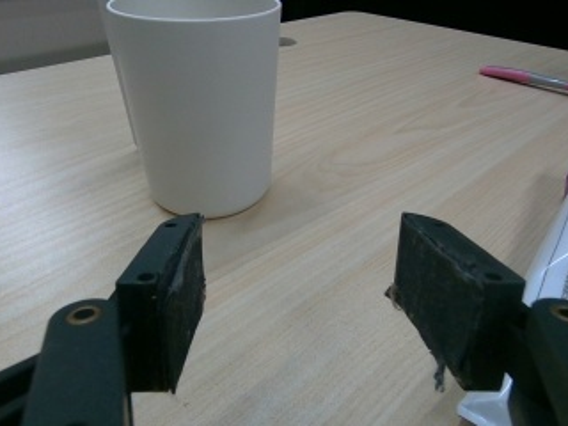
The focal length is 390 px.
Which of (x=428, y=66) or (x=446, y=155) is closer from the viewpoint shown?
(x=446, y=155)

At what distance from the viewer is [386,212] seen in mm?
210

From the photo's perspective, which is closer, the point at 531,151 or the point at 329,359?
the point at 329,359

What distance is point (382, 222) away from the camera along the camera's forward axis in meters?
0.202

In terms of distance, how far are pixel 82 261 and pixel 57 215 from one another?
0.144 ft

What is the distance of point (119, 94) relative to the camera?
1.094 feet

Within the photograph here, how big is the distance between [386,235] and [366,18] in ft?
1.761

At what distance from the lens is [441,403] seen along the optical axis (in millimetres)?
127

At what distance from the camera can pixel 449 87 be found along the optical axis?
371 millimetres

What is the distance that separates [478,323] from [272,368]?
0.082 m

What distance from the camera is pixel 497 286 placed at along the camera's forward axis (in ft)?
0.228

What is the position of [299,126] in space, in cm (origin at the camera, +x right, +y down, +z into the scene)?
(1.1, -6.5, 29.1)

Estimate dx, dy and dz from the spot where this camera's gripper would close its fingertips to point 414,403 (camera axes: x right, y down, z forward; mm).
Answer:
(37, 55, 13)

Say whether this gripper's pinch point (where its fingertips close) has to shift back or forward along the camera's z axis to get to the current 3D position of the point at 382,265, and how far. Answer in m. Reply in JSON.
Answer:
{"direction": "forward", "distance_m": 0.064}

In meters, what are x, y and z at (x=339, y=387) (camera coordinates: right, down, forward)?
(0.019, 0.059, 0.130)

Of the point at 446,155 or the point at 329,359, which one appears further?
the point at 446,155

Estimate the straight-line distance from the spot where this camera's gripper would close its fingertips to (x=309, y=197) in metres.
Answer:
0.106

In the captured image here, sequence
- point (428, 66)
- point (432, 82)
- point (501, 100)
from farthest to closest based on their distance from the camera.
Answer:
point (428, 66) → point (432, 82) → point (501, 100)

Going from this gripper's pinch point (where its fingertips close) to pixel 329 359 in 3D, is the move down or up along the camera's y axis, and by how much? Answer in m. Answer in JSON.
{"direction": "down", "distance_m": 0.045}

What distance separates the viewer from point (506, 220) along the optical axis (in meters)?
0.208

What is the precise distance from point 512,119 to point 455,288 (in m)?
0.294

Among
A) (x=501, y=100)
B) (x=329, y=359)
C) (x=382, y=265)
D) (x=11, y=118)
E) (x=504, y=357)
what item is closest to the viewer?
(x=504, y=357)

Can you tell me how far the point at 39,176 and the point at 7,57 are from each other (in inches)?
54.79

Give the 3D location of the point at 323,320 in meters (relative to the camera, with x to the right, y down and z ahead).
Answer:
(0.016, 0.042, 0.152)

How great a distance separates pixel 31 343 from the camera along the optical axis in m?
0.137

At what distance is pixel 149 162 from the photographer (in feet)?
0.617

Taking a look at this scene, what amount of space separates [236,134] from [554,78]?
1.159 ft
